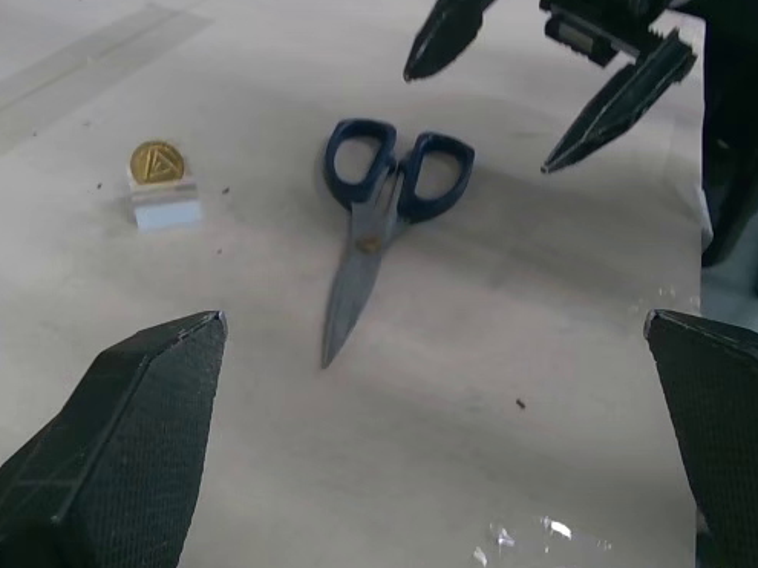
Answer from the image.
The gold coin near <155, 164> has a width of 2.3 cm.
